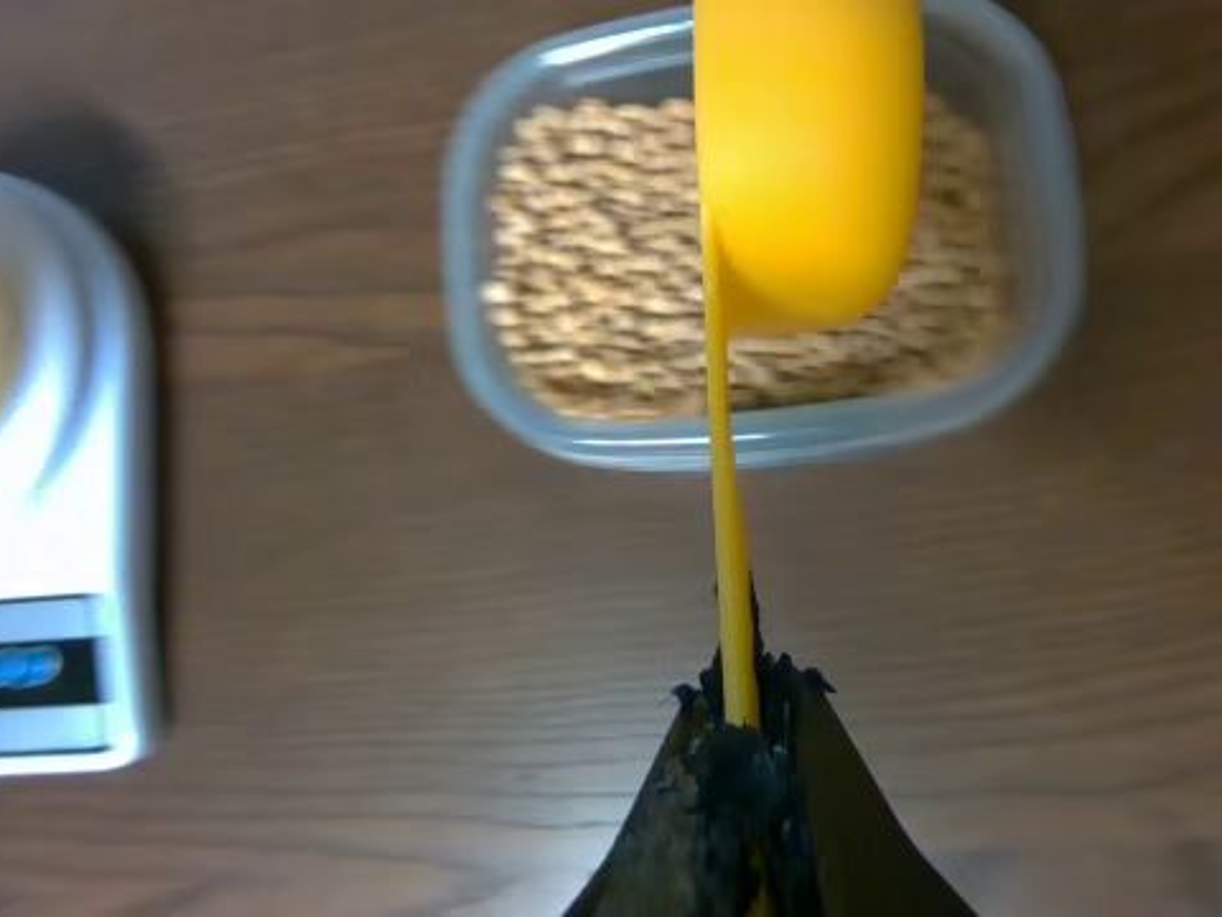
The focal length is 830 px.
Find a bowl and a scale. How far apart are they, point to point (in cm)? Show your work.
Bowl: pixel (619, 62), depth ≈ 22.3 cm
Scale: pixel (36, 508), depth ≈ 28.5 cm
Gap across the image ≈ 24.5 cm
Depth gap = 28.5 − 22.3 = 6.2 cm
Distance = √(gap across the image² + depth gap²) = √(24.5² + 6.2²) = 25.3 cm
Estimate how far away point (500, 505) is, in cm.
28.6
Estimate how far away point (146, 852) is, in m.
0.292
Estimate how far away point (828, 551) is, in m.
0.268
